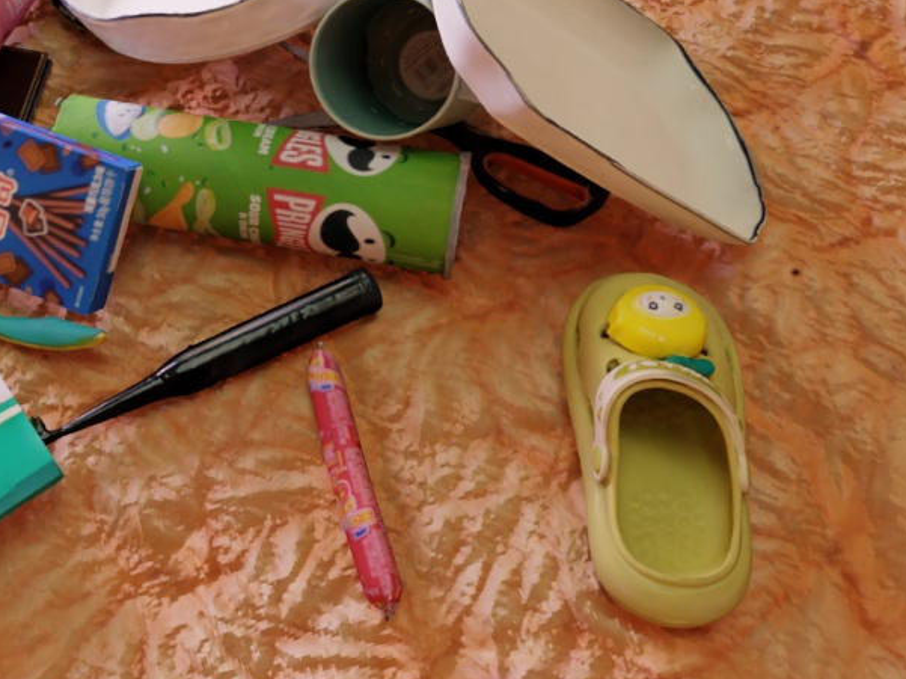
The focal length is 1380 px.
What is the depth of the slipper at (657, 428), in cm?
67.3
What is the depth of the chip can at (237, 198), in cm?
77.7
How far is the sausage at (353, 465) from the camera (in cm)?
69.0
